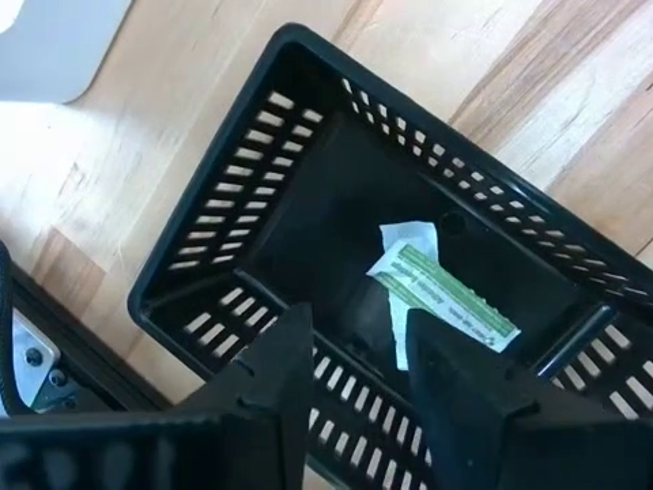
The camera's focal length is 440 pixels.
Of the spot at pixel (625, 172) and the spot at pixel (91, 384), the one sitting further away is the spot at pixel (91, 384).
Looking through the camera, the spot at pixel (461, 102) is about 0.165 m away.
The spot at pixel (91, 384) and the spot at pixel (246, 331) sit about 0.094 m from each other.
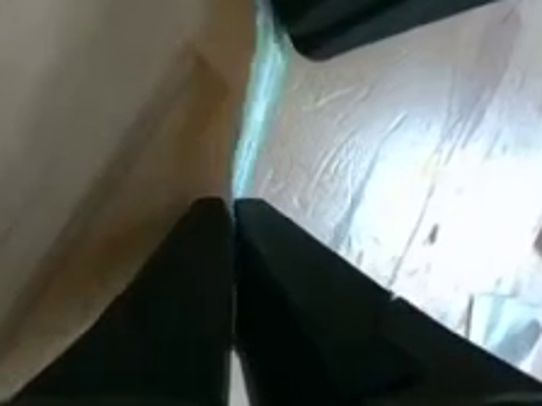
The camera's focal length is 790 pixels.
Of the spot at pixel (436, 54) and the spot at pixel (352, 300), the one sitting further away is the spot at pixel (436, 54).
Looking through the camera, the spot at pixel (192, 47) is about 0.107 m away.
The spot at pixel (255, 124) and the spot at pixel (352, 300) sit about 0.045 m from each other.
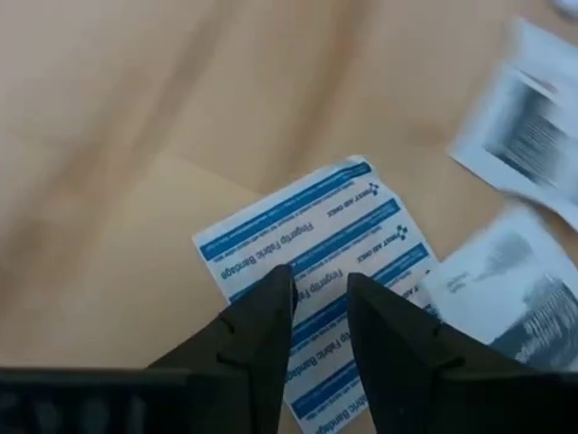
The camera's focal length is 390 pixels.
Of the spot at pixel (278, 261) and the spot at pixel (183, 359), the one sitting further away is the spot at pixel (278, 261).
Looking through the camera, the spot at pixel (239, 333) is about 0.070 m away.
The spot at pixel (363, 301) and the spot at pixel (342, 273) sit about 0.025 m from each other.
